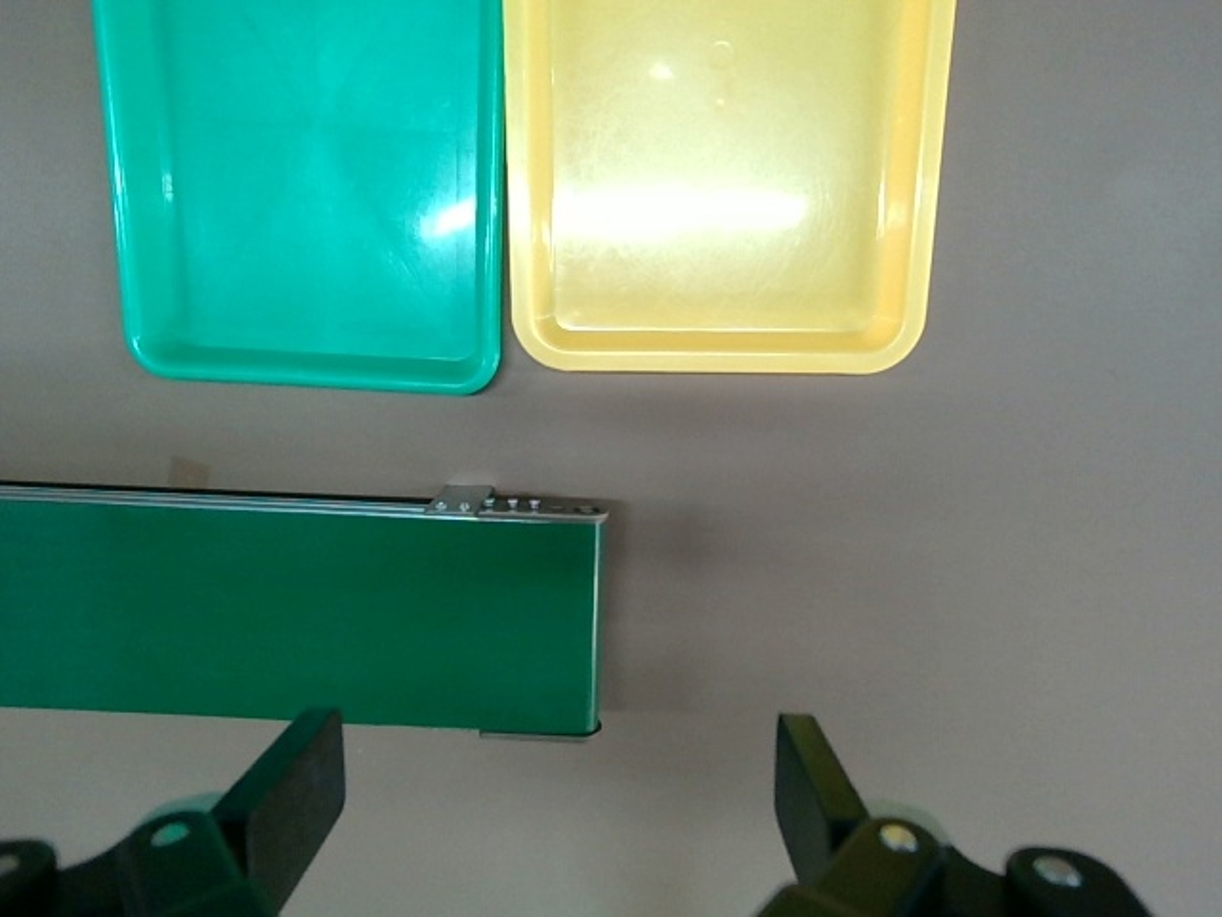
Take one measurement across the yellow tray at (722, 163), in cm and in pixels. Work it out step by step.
Physical size ≈ 26.2 cm
Edge pixels: (510, 186), (936, 186)
Apparent size = 936 − 510 = 426 px
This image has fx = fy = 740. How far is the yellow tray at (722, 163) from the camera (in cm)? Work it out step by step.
Distance from the camera = focal length × physical size ÷ apparent size = 740 × 26.2 ÷ 426 = 45.5 cm
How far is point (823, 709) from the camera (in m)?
0.560
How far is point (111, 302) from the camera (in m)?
0.508
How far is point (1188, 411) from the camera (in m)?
0.500
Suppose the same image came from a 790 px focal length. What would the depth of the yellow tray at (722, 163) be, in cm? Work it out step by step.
Distance from the camera = focal length × physical size ÷ apparent size = 790 × 26.2 ÷ 426 = 48.6 cm
